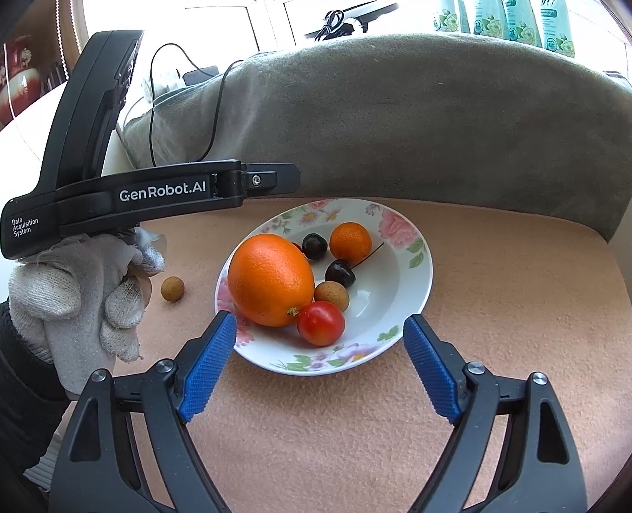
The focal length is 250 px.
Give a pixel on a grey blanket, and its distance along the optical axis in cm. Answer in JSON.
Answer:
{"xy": [438, 114], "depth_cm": 17.2}

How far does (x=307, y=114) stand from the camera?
0.210m

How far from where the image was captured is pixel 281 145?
0.240 m

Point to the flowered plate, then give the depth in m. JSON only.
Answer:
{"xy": [414, 293], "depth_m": 0.163}

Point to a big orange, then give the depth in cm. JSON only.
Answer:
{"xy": [271, 279], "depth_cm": 16.3}

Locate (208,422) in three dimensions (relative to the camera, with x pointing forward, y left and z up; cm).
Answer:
(14.7, 8.1, -12.6)

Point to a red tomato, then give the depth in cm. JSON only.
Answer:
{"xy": [320, 322], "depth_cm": 15.6}

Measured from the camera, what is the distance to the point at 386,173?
23.6 centimetres

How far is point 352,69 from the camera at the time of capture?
16.9cm

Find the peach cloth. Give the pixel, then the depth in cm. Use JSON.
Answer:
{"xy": [499, 318], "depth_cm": 15.1}

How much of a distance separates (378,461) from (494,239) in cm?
21.1

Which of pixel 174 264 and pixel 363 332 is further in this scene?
pixel 174 264

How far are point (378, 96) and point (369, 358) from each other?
0.668ft

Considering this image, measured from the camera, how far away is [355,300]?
0.198m

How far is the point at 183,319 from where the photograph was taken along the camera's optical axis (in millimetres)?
231

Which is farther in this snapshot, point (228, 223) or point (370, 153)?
point (228, 223)

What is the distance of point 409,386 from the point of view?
0.141 metres

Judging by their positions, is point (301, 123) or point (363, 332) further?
point (301, 123)

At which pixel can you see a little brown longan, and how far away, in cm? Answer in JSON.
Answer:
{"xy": [172, 289], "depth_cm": 24.2}

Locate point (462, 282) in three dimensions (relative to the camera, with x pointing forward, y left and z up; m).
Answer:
(0.183, -0.121, -0.022)

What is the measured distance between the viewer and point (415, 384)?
140mm

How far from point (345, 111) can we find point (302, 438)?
260 millimetres

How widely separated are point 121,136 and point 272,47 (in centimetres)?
73.8
